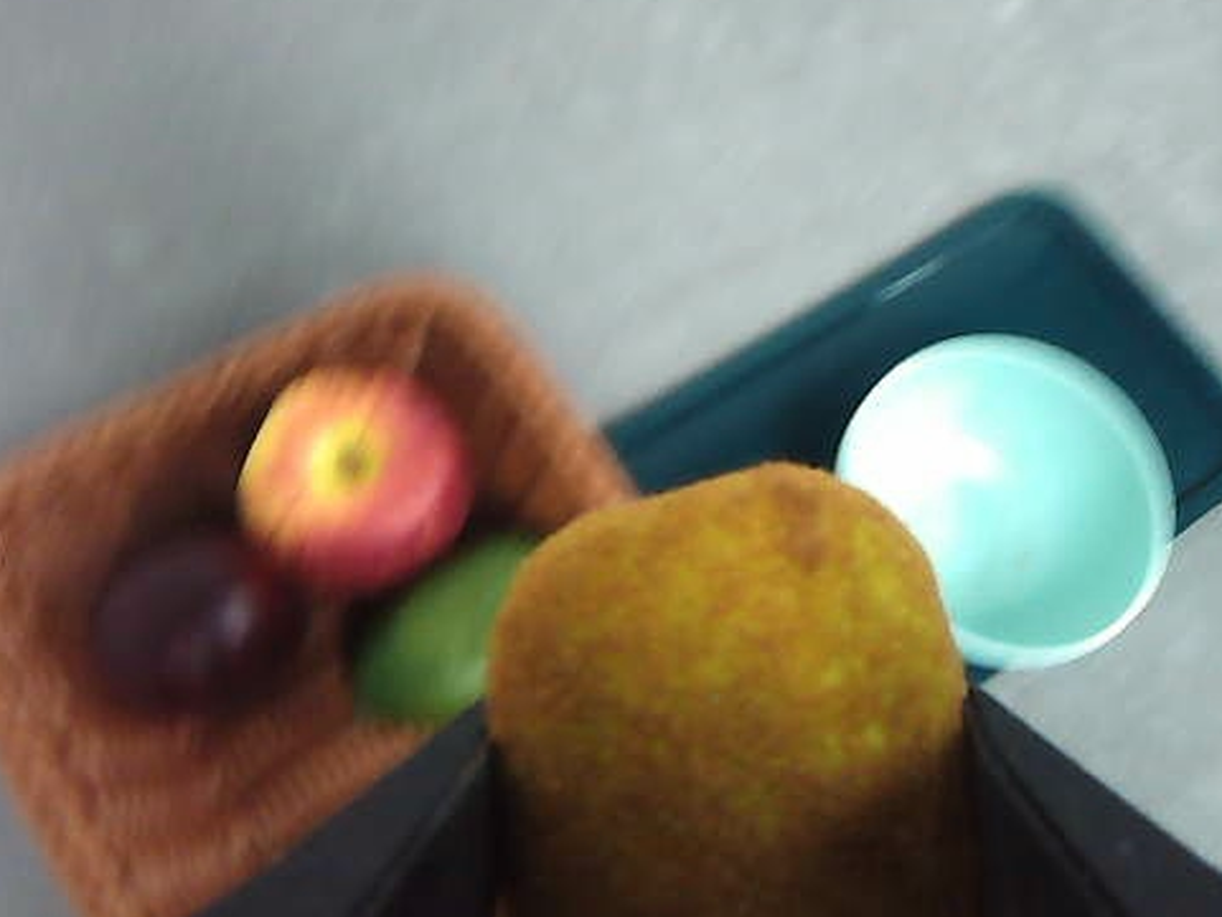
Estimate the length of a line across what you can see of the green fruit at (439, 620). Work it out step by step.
Real span ≈ 5.7 cm
Opposite edges: (403, 720), (466, 548)
Span in pixels = √((466 - 403)² + (720 - 548)²) = 183 px
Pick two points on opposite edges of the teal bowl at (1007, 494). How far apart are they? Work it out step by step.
Real span ≈ 12.2 cm
Opposite edges: (923, 349), (1122, 631)
Span in pixels = √((1122 - 923)² + (631 - 349)²) = 345 px
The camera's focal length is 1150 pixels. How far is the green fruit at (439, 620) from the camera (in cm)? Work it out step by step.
Depth = focal length × real span / span in pixels = 1150 × 5.7 / 183 = 35.8 cm
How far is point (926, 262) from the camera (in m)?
0.505
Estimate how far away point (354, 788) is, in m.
0.390
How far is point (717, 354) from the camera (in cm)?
47.8
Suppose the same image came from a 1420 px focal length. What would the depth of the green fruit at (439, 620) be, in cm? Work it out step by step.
Depth = focal length × real span / span in pixels = 1420 × 5.7 / 183 = 44.2 cm
